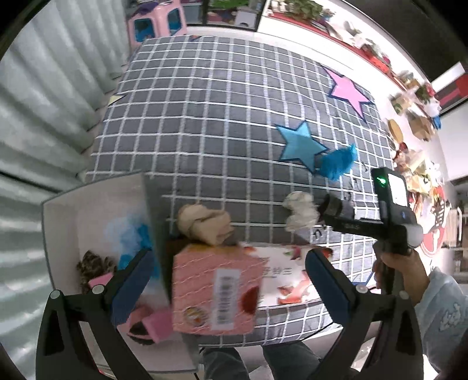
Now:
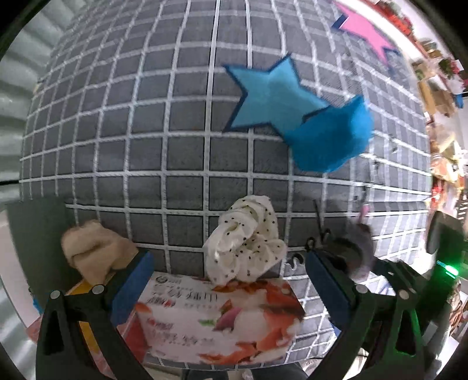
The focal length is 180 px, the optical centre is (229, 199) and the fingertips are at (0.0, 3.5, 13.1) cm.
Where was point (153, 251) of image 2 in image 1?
[238, 227]
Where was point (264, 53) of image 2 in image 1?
[293, 118]
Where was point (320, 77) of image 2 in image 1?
[321, 131]
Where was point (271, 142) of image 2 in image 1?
[300, 168]
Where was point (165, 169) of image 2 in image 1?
[249, 177]
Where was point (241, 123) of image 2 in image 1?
[286, 158]
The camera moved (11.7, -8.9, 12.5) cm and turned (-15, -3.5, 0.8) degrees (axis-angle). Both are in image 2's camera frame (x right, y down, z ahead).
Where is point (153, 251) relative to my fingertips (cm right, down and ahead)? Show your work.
Same point in image 1: (238, 227)
Lens distortion: too large to triangulate
Estimated depth ≈ 17.8 cm
Right of the camera ≈ -8.4 cm
Down from the camera ≈ 5.8 cm
From the fingertips = (right, down, depth) - fingertips = (-8.4, 5.8, 17.8) - (0.0, 3.5, 13.1) = (-8.4, 2.3, 4.7) cm
Between the fingers? no
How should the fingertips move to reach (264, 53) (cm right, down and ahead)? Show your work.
Same point in image 1: (293, 118)
Lens distortion: too large to triangulate
Estimated depth ≈ 16.0 cm
Right of the camera ≈ 4.2 cm
Down from the camera ≈ -17.5 cm
From the fingertips = (right, down, depth) - fingertips = (4.2, -17.5, 16.0) - (0.0, 3.5, 13.1) = (4.2, -21.0, 2.9) cm
Between the fingers? no
